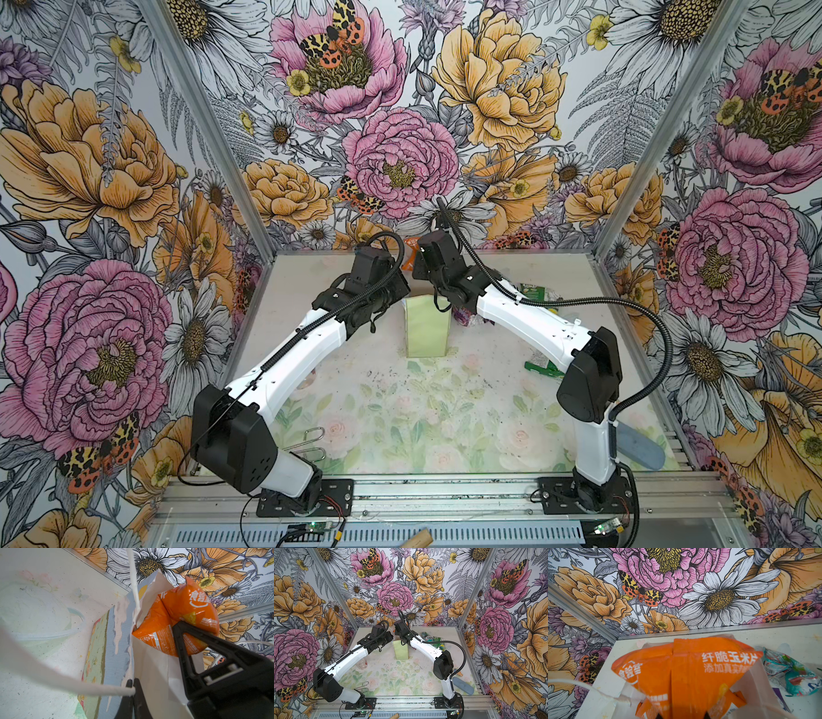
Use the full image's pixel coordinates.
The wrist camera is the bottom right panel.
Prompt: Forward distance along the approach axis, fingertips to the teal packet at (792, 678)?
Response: approximately 10.6 centimeters

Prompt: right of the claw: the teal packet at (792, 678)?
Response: yes

